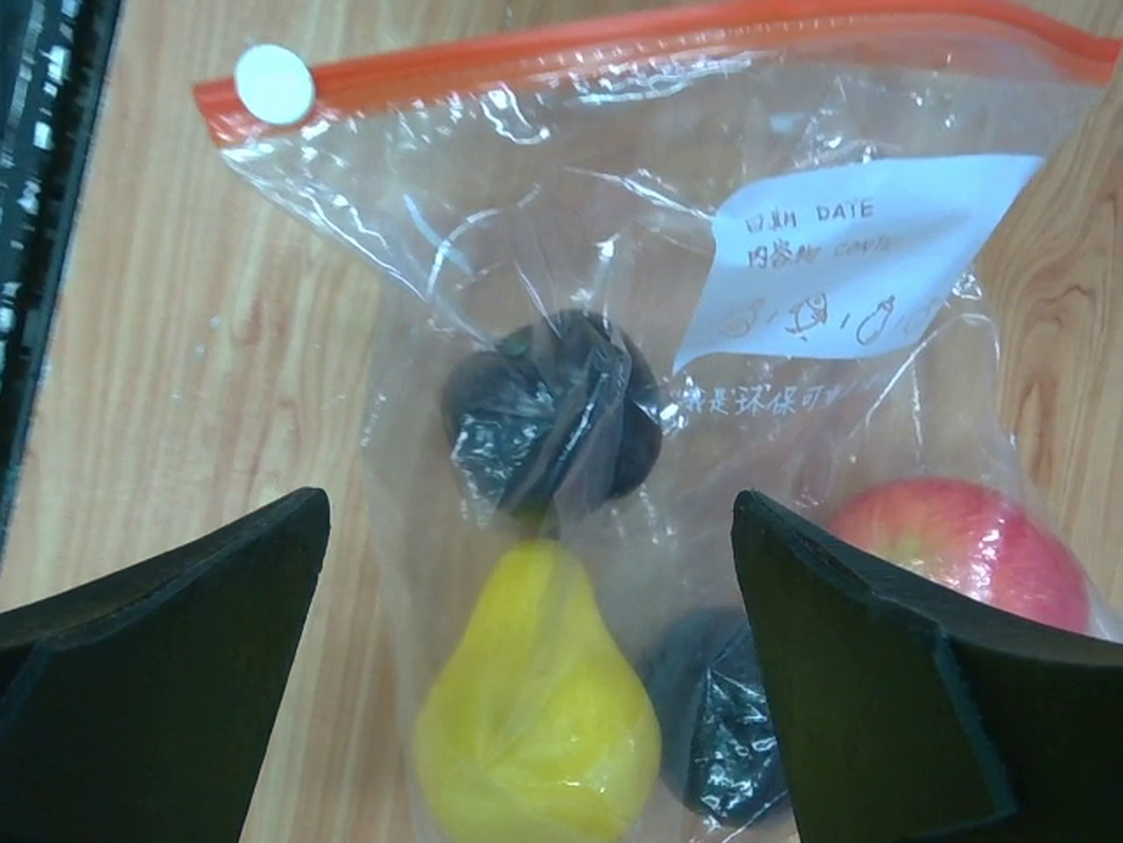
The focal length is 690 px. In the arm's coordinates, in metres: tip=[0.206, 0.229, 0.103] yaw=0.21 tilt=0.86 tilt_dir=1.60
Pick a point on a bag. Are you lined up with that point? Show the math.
Bag: pixel (695, 311)
Going straight down, the gripper lands at: (500, 483)
Gap right in the image ≈ 0.042 m
Gap up in the image ≈ 0.044 m
Image right, in the arm's axes = (cos(yaw), sin(yaw)) = (cos(0.21), sin(0.21)) = (0.978, 0.208)
Image up, in the arm's axes = (-sin(yaw), cos(yaw)) = (-0.208, 0.978)
Move = gap right * image right + gap up * image up = 0.042 * (0.978, 0.208) + 0.044 * (-0.208, 0.978) = (0.032, 0.052) m
New position = tip + move = (0.206, 0.229) + (0.032, 0.052) = (0.238, 0.281) m
Length of the move = sqrt(0.032^2 + 0.052^2) = 0.061 m
Lined up (within 0.02 m)? 0.061 >= 0.02, so no
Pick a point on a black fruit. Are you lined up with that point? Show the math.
Black fruit: pixel (555, 408)
Going straight down, the gripper lands at: (500, 483)
Gap right in the image ≈ 0.013 m
Gap up in the image ≈ 0.021 m
Image right, in the arm's axes = (cos(yaw), sin(yaw)) = (cos(0.21), sin(0.21)) = (0.978, 0.208)
Image up, in the arm's axes = (-sin(yaw), cos(yaw)) = (-0.208, 0.978)
Move = gap right * image right + gap up * image up = 0.013 * (0.978, 0.208) + 0.021 * (-0.208, 0.978) = (0.008, 0.023) m
New position = tip + move = (0.206, 0.229) + (0.008, 0.023) = (0.214, 0.252) m
Length of the move = sqrt(0.008^2 + 0.023^2) = 0.024 m
Lined up (within 0.02 m)? 0.024 >= 0.02, so no
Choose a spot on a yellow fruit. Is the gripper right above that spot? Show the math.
Yellow fruit: pixel (536, 738)
Going straight down, the gripper lands at: (500, 483)
Gap right in the image ≈ 0.006 m
Gap up in the image ≈ -0.063 m
Image right, in the arm's axes = (cos(yaw), sin(yaw)) = (cos(0.21), sin(0.21)) = (0.978, 0.208)
Image up, in the arm's axes = (-sin(yaw), cos(yaw)) = (-0.208, 0.978)
Move = gap right * image right + gap up * image up = 0.006 * (0.978, 0.208) + (-0.063) * (-0.208, 0.978) = (0.019, -0.060) m
New position = tip + move = (0.206, 0.229) + (0.019, -0.060) = (0.225, 0.169) m
Length of the move = sqrt(0.019^2 + (-0.060)^2) = 0.063 m
Lined up (within 0.02 m)? 0.063 >= 0.02, so no
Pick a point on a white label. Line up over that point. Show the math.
White label: pixel (839, 262)
Going straight down, the gripper lands at: (500, 483)
Gap right in the image ≈ 0.078 m
Gap up in the image ≈ 0.057 m
Image right, in the arm's axes = (cos(yaw), sin(yaw)) = (cos(0.21), sin(0.21)) = (0.978, 0.208)
Image up, in the arm's axes = (-sin(yaw), cos(yaw)) = (-0.208, 0.978)
Move = gap right * image right + gap up * image up = 0.078 * (0.978, 0.208) + 0.057 * (-0.208, 0.978) = (0.064, 0.072) m
New position = tip + move = (0.206, 0.229) + (0.064, 0.072) = (0.270, 0.301) m
Length of the move = sqrt(0.064^2 + 0.072^2) = 0.096 m
Already lined up (within 0.02 m)? 0.096 >= 0.02, so no
